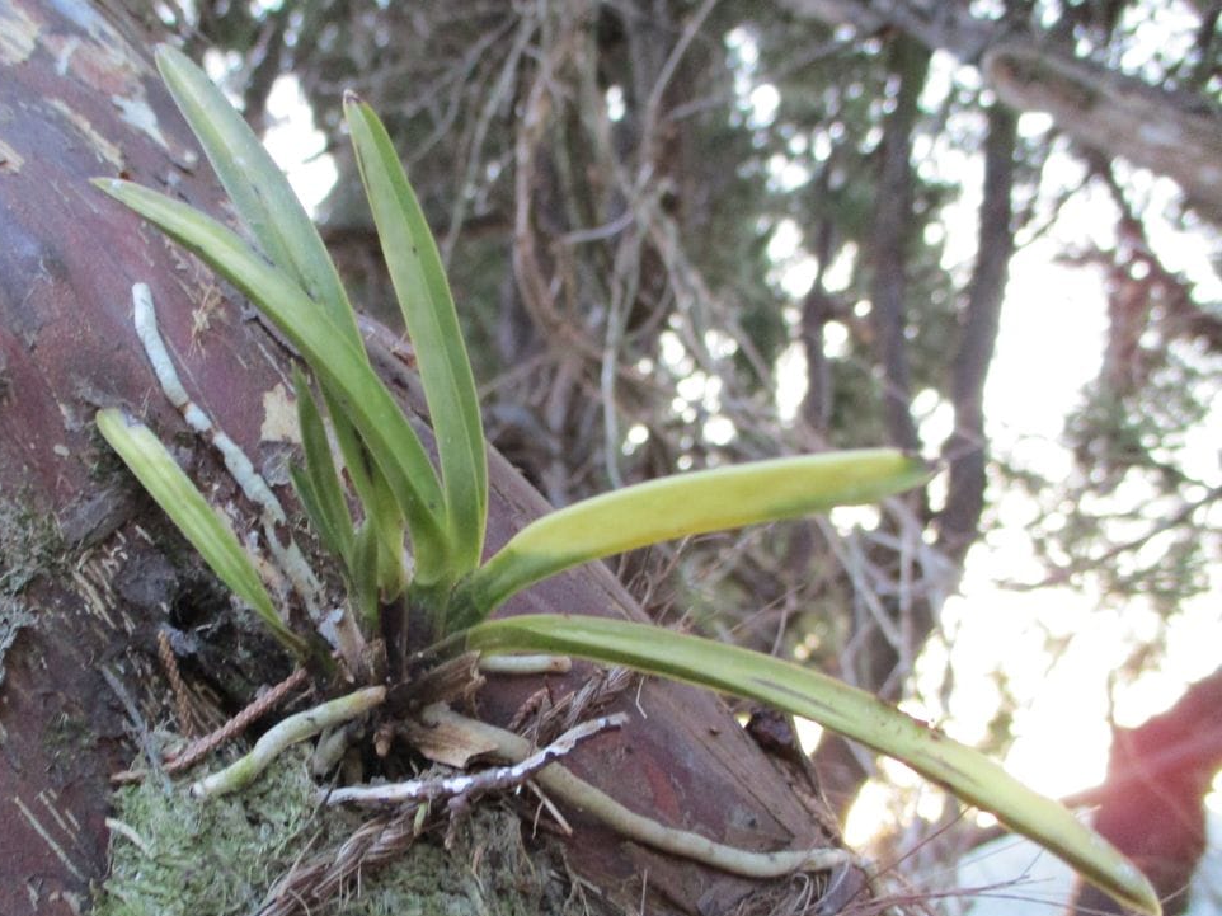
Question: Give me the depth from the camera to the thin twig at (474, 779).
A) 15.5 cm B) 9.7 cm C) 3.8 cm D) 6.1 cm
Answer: A

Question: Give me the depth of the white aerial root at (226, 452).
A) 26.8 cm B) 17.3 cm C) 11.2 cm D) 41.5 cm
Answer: B

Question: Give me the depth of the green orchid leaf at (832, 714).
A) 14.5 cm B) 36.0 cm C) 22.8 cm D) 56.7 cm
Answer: A

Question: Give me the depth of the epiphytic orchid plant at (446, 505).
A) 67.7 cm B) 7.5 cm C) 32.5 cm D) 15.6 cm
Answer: D

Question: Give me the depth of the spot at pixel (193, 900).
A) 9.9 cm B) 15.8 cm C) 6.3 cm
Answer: B

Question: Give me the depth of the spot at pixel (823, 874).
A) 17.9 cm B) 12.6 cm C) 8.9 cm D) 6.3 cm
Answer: A

